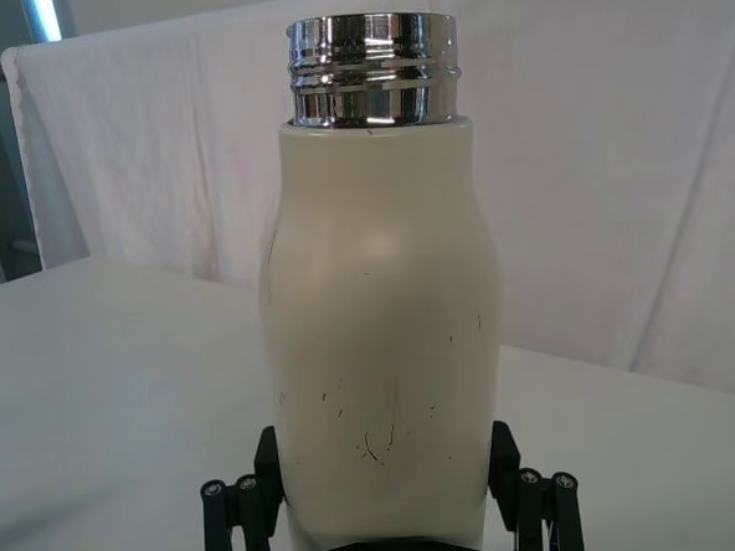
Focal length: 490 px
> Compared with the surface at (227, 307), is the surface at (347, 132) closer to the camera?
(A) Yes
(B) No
A
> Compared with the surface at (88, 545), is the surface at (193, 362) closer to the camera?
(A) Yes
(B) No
B
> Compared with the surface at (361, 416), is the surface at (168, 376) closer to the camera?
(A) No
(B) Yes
A
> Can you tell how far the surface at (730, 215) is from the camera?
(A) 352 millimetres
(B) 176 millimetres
A
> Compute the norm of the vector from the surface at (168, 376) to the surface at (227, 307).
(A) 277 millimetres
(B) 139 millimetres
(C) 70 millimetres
B
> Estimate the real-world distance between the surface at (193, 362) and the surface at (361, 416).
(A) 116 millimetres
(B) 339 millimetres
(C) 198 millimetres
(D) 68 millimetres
B
